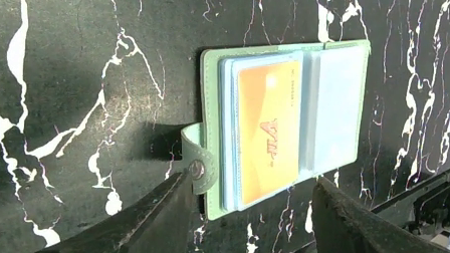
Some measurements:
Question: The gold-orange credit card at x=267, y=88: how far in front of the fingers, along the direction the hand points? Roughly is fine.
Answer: I'd say 9 centimeters.

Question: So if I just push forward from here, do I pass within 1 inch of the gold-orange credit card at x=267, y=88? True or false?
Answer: False.

